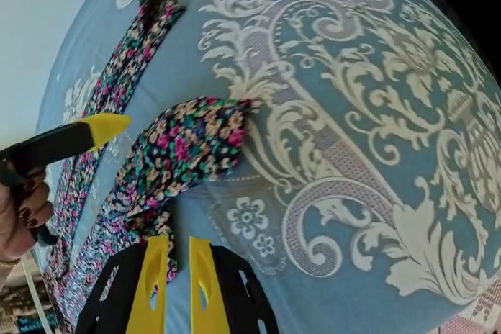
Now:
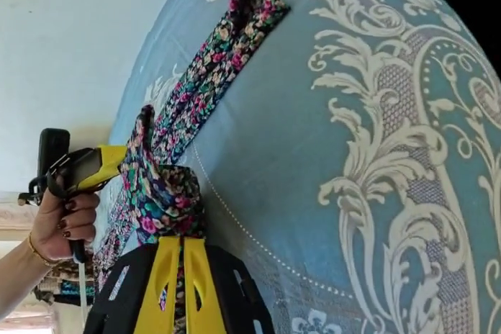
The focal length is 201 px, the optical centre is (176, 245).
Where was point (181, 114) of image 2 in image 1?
[104, 105]
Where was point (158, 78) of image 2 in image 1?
[76, 81]
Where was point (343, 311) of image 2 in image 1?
[258, 188]
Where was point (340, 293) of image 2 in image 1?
[250, 177]
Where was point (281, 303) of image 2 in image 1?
[215, 206]
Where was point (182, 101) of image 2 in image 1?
[104, 93]
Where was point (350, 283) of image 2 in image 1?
[254, 168]
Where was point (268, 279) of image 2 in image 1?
[201, 194]
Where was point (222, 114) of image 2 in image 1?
[140, 95]
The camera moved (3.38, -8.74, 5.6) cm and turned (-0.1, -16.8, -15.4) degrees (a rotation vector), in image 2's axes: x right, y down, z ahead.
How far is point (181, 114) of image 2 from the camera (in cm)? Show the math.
Match in image 1: (104, 105)
Lens distortion: too large to triangulate
Depth by eye ≈ 36.8 cm
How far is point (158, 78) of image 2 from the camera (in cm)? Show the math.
Match in image 1: (76, 81)
Lens distortion: too large to triangulate
Depth by eye ≈ 49.2 cm
